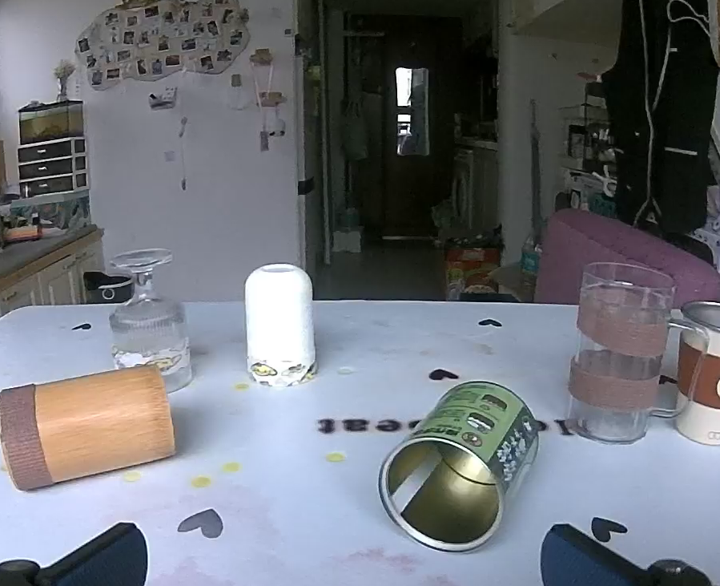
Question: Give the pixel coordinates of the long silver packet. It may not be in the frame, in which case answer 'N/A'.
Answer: N/A

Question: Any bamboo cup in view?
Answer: Yes

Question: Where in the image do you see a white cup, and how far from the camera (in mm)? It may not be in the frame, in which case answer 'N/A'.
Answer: (279, 326), 507 mm

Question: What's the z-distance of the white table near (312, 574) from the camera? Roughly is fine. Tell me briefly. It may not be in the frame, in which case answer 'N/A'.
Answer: Seen from the camera, the white table near (312, 574) lies at a depth of 291 mm.

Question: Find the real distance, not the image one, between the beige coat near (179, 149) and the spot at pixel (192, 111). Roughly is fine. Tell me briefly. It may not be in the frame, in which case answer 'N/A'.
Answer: N/A

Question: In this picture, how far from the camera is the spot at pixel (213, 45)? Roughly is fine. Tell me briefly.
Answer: Relative to the camera, the spot at pixel (213, 45) sits at a depth of 2637 mm.

